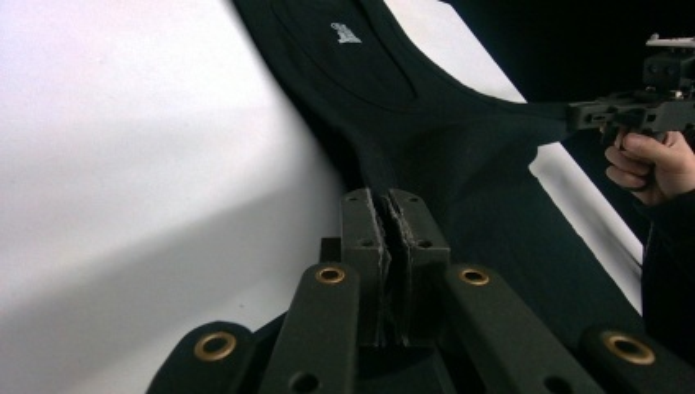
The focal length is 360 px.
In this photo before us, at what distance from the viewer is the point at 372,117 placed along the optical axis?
0.26 m

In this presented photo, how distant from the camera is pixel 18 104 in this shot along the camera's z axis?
0.13 meters

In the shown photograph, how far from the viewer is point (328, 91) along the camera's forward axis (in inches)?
9.73

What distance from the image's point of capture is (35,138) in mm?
124

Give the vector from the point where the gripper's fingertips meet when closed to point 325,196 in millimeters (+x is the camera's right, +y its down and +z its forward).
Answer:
(-22, -8, 82)

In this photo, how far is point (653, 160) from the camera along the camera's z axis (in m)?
0.39

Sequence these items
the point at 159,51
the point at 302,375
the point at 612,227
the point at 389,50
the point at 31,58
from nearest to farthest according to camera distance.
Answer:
the point at 302,375, the point at 31,58, the point at 159,51, the point at 389,50, the point at 612,227

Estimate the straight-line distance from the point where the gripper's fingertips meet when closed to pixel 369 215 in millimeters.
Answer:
21

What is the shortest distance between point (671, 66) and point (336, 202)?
1.359 ft

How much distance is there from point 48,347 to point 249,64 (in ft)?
0.55

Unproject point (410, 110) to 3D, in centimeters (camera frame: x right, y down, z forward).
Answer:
(5.2, -7.2, 29.5)

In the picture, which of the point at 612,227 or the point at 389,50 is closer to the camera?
the point at 389,50

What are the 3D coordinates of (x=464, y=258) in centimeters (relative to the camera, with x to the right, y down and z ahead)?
(7.8, 4.1, 23.8)

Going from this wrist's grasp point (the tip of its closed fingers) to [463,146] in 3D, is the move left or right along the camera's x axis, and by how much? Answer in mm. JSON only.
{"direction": "right", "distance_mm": 77}

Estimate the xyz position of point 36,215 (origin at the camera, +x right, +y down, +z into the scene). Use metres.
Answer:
(-0.100, 0.006, 0.113)

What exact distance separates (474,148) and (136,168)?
22.9 centimetres

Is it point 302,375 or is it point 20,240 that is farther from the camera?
point 20,240

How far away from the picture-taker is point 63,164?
125mm

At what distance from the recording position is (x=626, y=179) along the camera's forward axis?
0.42 m

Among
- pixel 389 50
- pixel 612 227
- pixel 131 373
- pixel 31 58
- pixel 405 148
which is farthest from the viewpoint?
pixel 612 227

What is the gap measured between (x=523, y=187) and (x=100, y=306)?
0.36 metres

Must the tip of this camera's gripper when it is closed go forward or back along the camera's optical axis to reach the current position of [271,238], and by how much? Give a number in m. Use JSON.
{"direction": "forward", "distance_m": 0.047}

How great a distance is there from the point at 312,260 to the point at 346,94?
0.14 meters

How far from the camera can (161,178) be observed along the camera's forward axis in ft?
0.47

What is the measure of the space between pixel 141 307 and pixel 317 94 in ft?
0.53

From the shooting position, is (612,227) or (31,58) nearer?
(31,58)

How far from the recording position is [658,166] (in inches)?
15.76
